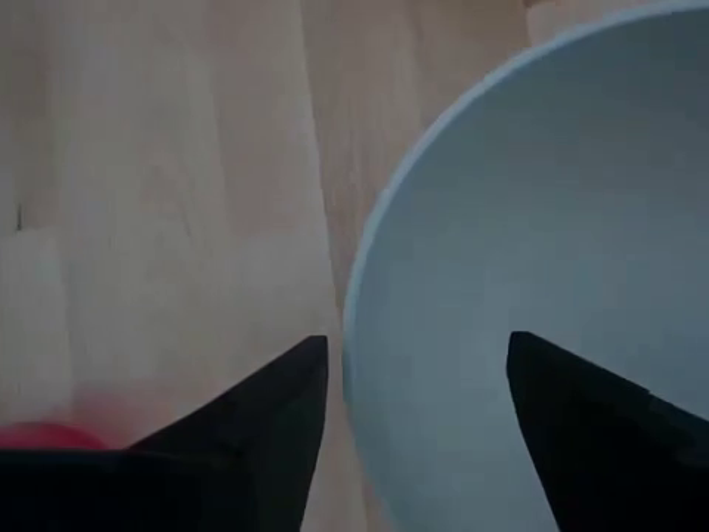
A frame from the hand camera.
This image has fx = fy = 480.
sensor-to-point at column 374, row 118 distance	18.2 cm
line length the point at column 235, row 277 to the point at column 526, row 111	12.8 cm
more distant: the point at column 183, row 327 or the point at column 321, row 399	the point at column 183, row 327
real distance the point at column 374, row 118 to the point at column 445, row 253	7.9 cm
